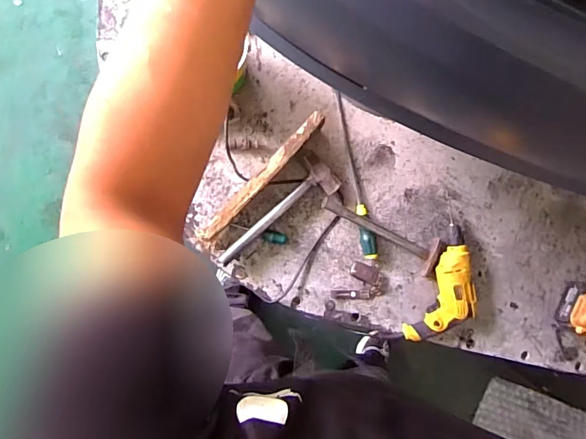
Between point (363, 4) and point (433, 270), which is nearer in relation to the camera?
point (363, 4)

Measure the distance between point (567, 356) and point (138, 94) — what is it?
3.909 ft

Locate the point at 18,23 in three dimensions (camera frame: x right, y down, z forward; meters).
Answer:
(-0.892, -0.639, 1.328)

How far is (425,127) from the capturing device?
617 millimetres

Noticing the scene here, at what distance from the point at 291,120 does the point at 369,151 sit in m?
0.200

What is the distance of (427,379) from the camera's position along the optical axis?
1.538 meters

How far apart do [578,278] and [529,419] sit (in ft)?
2.702

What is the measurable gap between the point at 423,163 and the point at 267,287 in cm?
47.1

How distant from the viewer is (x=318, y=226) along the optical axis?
98.2 centimetres

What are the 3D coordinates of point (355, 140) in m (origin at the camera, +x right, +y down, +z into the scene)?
(0.147, -0.187, 0.988)

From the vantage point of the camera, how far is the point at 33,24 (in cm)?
132.6

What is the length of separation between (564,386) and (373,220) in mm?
1112

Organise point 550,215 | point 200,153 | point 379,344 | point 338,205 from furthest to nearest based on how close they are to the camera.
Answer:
point 379,344
point 550,215
point 338,205
point 200,153

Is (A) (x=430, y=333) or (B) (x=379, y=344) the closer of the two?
(A) (x=430, y=333)

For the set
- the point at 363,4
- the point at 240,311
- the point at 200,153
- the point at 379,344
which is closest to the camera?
the point at 200,153

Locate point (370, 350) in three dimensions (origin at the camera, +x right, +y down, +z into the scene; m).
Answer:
(0.268, 0.454, 1.479)

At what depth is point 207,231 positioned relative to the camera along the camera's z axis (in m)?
0.886

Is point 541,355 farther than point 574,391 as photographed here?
No

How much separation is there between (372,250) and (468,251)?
0.217 metres

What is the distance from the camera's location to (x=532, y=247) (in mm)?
1054

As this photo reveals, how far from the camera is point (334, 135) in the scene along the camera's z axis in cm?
98.4

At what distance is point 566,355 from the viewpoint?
106.6 cm

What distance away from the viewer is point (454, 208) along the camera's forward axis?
3.349 ft
